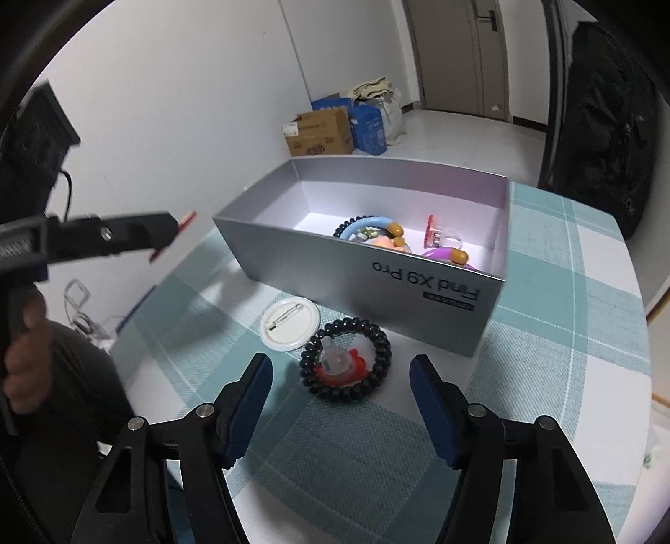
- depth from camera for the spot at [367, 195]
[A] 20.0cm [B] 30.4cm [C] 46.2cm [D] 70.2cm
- A
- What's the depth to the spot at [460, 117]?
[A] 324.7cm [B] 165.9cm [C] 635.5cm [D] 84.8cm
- B
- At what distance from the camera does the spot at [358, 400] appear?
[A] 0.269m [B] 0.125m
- B
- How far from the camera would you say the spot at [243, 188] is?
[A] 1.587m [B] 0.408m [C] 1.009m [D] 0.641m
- C
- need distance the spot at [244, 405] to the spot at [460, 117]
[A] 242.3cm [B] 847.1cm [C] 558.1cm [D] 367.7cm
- A
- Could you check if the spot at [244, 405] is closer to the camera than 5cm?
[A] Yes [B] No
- B
